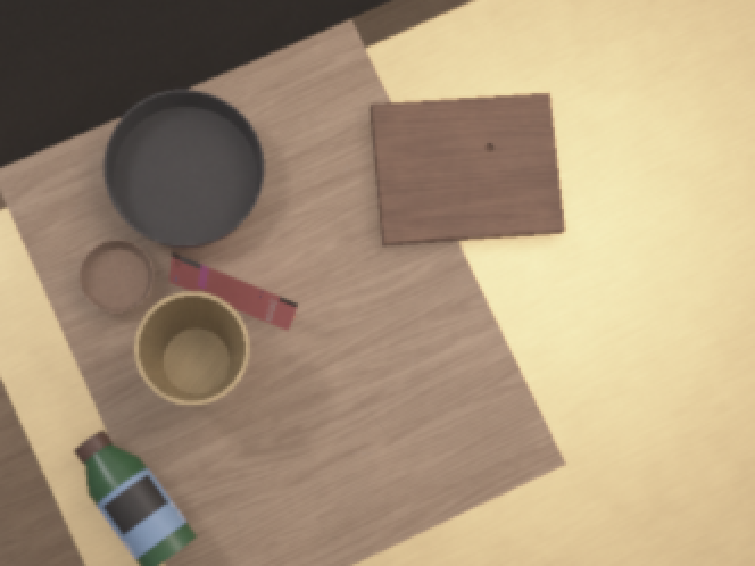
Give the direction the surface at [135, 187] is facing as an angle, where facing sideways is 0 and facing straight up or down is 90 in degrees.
90
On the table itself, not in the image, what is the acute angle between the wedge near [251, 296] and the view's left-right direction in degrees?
21
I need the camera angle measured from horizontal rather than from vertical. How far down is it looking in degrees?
77
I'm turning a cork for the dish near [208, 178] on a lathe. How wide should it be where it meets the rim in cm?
13
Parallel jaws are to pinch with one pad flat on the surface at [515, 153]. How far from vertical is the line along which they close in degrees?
0
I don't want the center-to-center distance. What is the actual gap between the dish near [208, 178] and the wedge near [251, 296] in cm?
1
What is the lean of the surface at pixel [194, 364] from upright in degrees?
90
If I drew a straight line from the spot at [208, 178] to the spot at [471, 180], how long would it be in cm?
23
